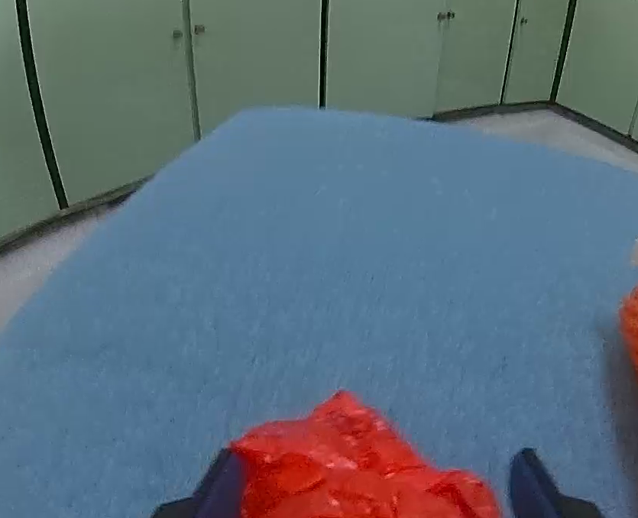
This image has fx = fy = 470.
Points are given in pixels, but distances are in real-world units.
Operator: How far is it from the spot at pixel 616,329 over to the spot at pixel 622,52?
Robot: 222.2 centimetres
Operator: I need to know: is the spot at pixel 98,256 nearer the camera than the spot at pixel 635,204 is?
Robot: yes
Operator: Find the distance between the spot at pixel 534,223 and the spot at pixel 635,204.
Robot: 10.5 centimetres
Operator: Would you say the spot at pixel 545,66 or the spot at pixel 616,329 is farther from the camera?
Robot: the spot at pixel 545,66
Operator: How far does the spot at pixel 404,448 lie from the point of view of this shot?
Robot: 11.0 centimetres
